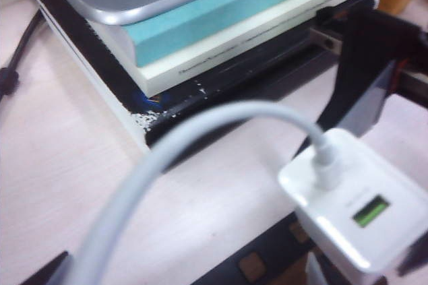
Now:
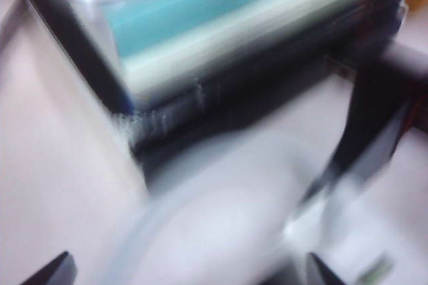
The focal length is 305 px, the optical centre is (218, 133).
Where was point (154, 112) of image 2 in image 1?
[165, 112]
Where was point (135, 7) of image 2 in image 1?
[152, 26]
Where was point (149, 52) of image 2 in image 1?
[161, 62]
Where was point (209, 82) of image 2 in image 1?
[211, 87]
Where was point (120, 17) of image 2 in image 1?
[140, 35]
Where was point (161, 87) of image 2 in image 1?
[170, 92]
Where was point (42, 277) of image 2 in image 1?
on the gripper
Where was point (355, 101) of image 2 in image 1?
moved
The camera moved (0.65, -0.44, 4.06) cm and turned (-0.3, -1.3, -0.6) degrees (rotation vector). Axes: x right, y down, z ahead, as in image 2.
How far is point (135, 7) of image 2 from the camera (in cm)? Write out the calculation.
In image 1: (152, 26)
Lens distortion: small
Without the rotation = (152, 26) rotated by (0.3, 1.3, 0.6) degrees = (160, 24)
Parallax in x = 160 − 135 = 25 px
Pixels from centre = 160 − 218 = -58 px
Depth = (focal length × move right − pixels from centre × move ahead) / parallax = (305 × 0.65 − (-58) × 4.06) / 25 = (198.25 − (-235.48)) / 25 = 433.73 / 25 = 17.3 cm
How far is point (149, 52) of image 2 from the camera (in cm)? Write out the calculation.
In image 1: (161, 62)
Lens distortion: small
Without the rotation = (161, 62) rotated by (0.3, 1.3, 0.6) degrees = (169, 60)
Parallax in x = 169 − 149 = 20 px
Pixels from centre = 169 − 218 = -49 px
Depth = (focal length × move right − pixels from centre × move ahead) / parallax = (305 × 0.65 − (-49) × 4.06) / 20 = (198.25 − (-198.94)) / 20 = 397.19 / 20 = 19.9 cm
